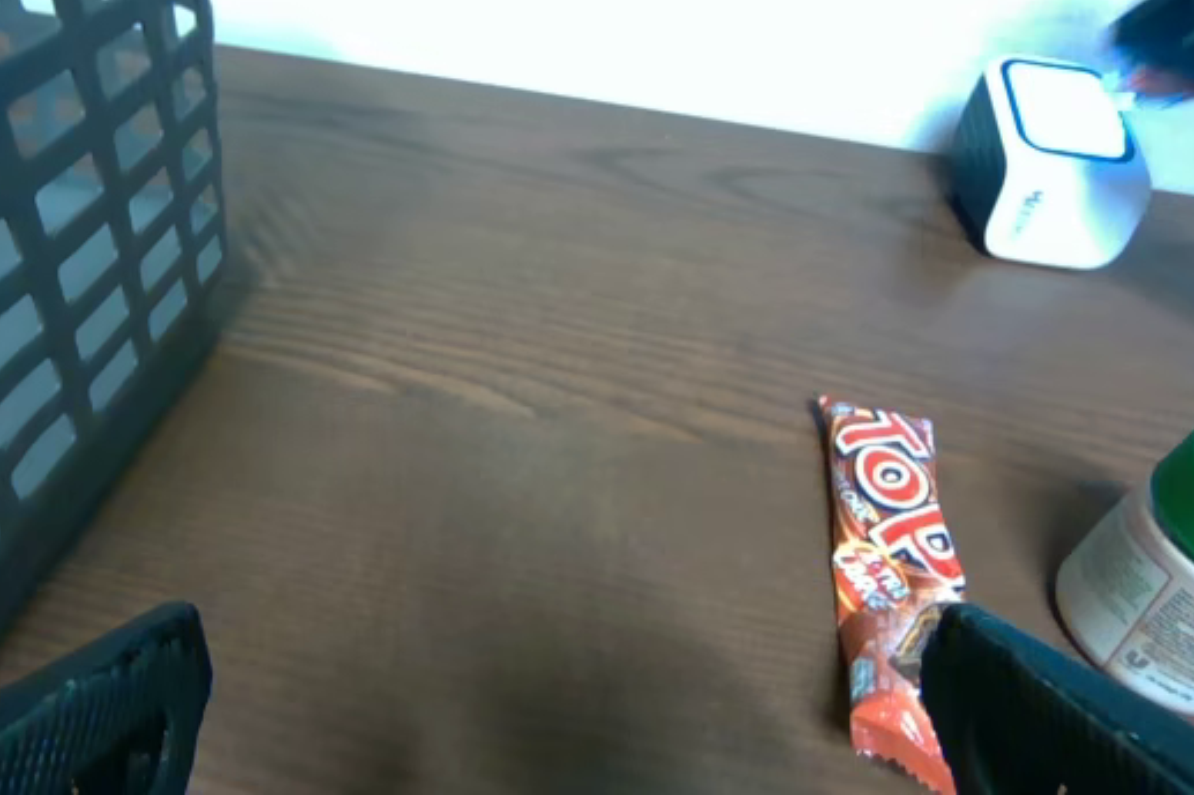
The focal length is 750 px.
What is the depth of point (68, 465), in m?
0.232
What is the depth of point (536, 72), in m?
0.574
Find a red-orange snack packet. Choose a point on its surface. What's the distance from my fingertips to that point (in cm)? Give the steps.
Where the fingertips would meet: pixel (552, 646), depth ≈ 9.5 cm
Red-orange snack packet: pixel (894, 565), depth ≈ 26.9 cm
Ahead = object depth - fingertip depth = 26.9 - 9.5 = 17.4 cm
Right of the fingertips ≈ 12.1 cm
Down from the fingertips ≈ 3.3 cm
Straight-line distance = √(ahead² + right² + down²) = √(17.4² + 12.1² + 3.3²) = 21.4 cm
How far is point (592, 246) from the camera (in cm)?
42.7
